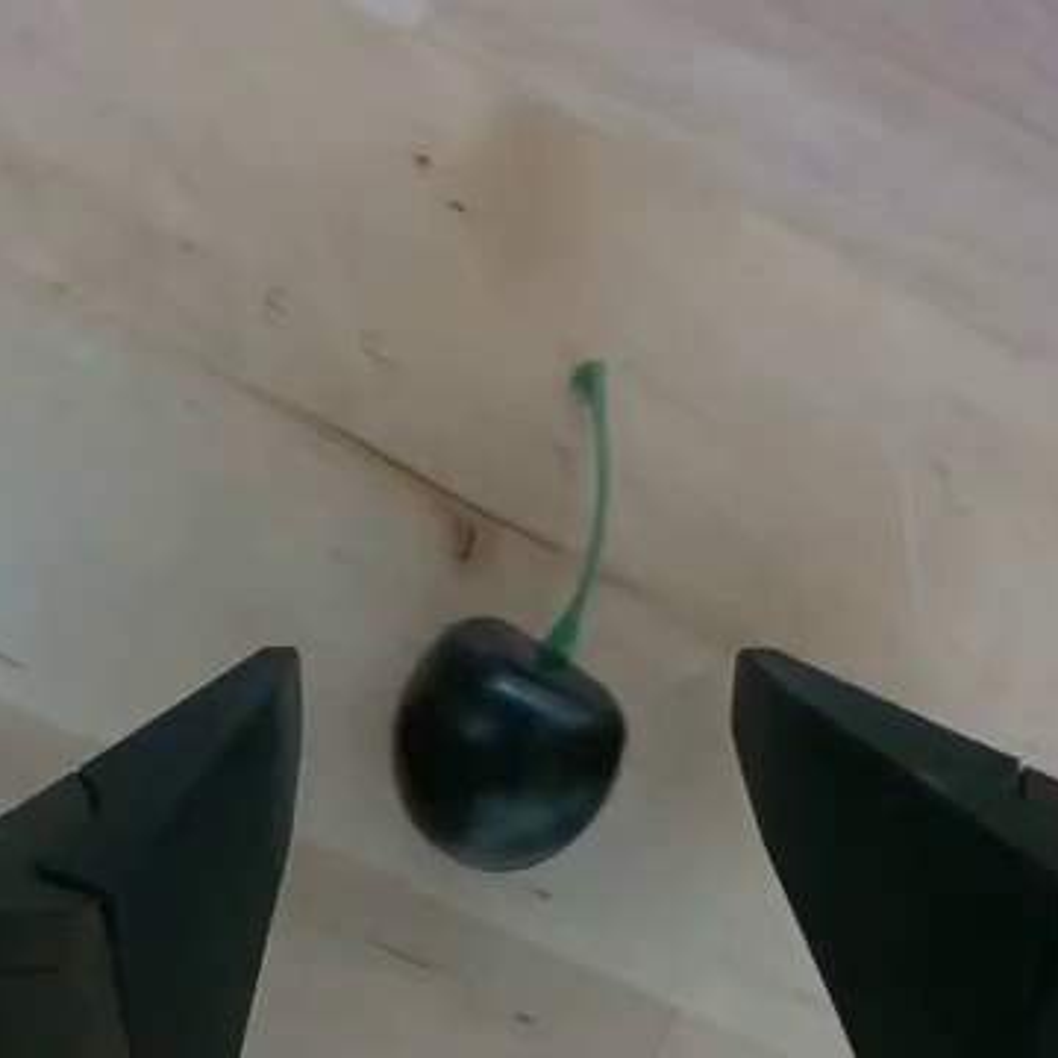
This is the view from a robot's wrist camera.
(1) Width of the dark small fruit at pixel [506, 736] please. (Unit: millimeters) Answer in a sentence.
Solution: For the dark small fruit at pixel [506, 736], the width is 23 millimeters.
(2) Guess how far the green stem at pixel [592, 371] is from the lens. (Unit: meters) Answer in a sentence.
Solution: The estimated depth of the green stem at pixel [592, 371] from the camera is 0.110 meters.
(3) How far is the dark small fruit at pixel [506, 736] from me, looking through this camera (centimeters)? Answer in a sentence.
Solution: Along the camera's viewing axis, the dark small fruit at pixel [506, 736] is 9.6 centimeters out.
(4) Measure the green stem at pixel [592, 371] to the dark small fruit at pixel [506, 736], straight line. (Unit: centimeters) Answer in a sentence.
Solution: The green stem at pixel [592, 371] and the dark small fruit at pixel [506, 736] are 4.3 centimeters apart.
